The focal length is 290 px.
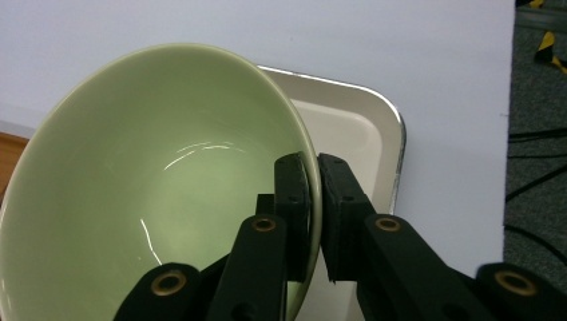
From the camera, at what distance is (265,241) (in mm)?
64

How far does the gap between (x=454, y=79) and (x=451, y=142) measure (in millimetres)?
45

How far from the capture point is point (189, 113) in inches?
5.76

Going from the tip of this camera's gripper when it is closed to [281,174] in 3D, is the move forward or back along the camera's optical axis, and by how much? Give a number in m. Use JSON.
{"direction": "back", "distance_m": 0.024}

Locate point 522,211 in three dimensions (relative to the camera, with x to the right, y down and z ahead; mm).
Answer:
(614, 133, 738)

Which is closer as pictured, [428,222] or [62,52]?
[428,222]

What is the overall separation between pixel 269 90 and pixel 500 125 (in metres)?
0.15

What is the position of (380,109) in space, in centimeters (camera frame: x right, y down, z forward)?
(5.6, -2.9, 16.6)

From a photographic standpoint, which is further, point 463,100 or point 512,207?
point 512,207

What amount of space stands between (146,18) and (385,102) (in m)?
0.19

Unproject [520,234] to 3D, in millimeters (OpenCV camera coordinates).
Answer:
(596, 186, 720)

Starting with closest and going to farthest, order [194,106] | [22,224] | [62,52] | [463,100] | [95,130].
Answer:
[22,224] < [95,130] < [194,106] < [463,100] < [62,52]

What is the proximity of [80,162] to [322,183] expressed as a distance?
9.8cm

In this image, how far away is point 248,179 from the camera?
0.524ft

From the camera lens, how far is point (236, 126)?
0.495 ft

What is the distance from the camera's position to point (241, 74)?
0.10 m

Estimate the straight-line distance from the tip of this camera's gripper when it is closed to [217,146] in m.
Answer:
0.07

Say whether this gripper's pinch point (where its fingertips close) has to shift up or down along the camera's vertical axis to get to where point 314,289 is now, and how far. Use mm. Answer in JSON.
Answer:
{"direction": "down", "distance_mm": 59}

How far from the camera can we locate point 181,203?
0.526 ft

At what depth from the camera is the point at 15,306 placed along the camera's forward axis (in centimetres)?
8.2

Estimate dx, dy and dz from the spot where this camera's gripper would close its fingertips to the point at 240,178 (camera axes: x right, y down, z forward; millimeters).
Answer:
(-32, 4, 48)

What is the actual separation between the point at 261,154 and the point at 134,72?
7.0 cm

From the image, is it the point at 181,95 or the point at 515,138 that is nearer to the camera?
the point at 181,95

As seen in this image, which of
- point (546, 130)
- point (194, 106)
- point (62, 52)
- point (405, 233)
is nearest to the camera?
point (405, 233)

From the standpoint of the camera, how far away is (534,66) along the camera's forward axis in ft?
2.88

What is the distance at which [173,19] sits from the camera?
0.22 meters

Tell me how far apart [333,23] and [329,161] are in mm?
149
